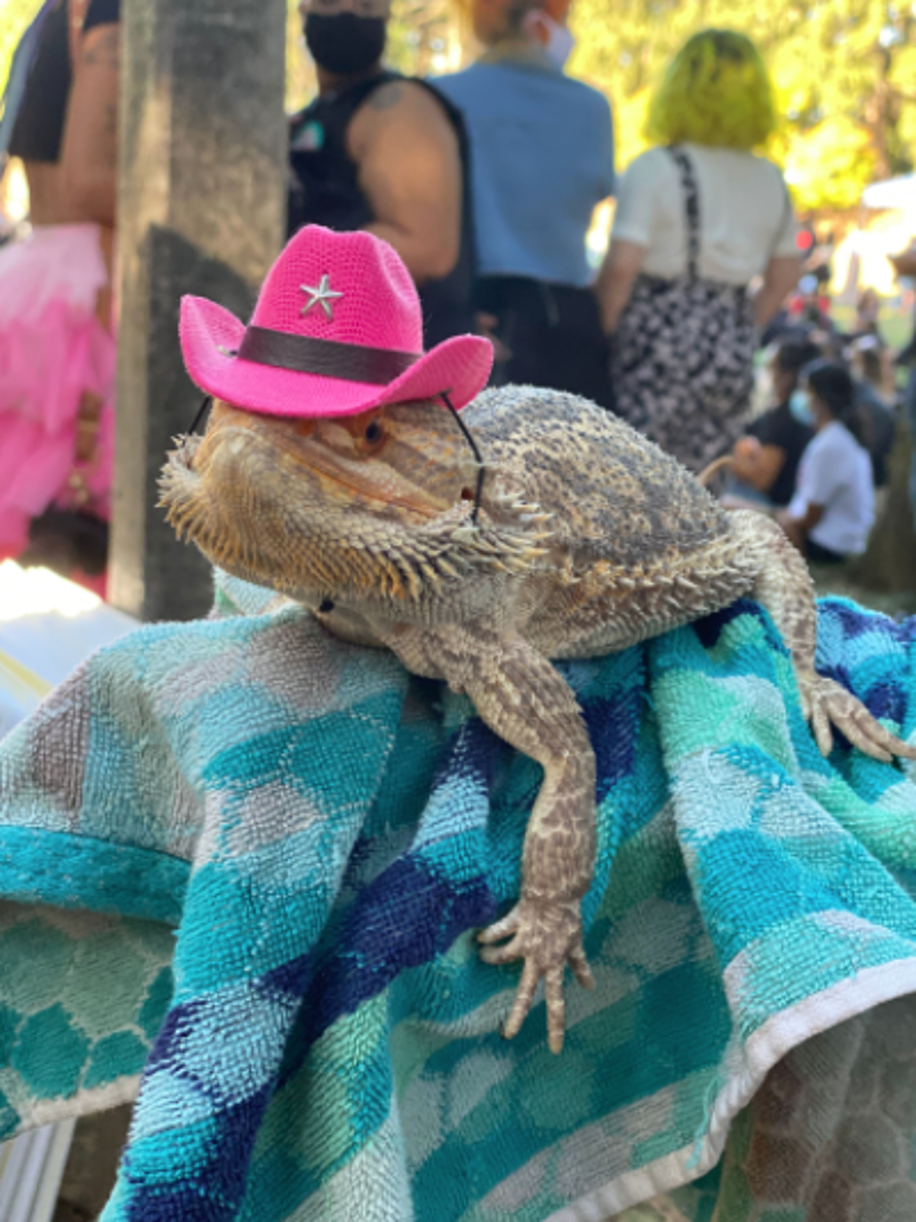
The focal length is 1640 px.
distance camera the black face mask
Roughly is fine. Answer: The camera is 303 cm from the black face mask.
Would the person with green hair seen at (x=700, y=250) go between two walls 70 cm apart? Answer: yes
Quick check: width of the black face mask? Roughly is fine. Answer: Probably around 14 cm.
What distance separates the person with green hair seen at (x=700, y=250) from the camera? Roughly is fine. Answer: Maybe 365 cm.
